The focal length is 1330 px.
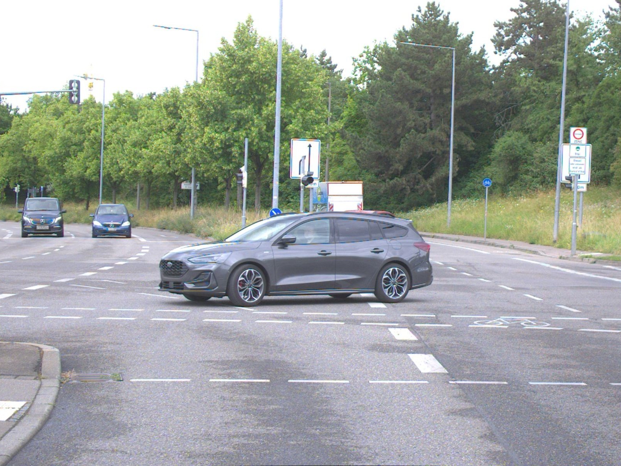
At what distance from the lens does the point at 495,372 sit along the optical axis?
12286mm

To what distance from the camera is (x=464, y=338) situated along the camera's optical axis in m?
15.7

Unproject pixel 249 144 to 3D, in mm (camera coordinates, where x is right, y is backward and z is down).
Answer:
(-2834, -62169, -4121)

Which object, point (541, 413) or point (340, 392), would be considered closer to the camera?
point (541, 413)

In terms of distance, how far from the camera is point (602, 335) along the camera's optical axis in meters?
16.1

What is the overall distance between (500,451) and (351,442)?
0.99m

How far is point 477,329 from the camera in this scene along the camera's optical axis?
1674 centimetres

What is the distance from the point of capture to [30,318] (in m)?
17.7

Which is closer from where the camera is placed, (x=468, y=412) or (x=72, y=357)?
(x=468, y=412)

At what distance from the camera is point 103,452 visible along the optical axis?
8277 mm

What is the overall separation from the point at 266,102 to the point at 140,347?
50.5m

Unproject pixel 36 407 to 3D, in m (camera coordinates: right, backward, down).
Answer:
(-2.00, -9.72, 1.26)

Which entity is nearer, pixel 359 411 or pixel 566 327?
pixel 359 411

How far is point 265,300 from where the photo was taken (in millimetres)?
20244

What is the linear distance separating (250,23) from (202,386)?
54.1 meters

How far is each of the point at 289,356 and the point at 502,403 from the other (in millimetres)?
3293

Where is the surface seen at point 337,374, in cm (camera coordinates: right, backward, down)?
(25, -1205, 127)

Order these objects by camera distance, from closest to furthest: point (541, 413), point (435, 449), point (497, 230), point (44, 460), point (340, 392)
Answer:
point (44, 460)
point (435, 449)
point (541, 413)
point (340, 392)
point (497, 230)

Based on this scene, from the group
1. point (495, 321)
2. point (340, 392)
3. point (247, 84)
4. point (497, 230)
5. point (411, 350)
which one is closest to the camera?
point (340, 392)

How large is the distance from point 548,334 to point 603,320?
2.99 meters

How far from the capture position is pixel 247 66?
6333 centimetres

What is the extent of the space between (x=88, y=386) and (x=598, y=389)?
4327 mm

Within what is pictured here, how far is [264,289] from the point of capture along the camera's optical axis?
20365 mm
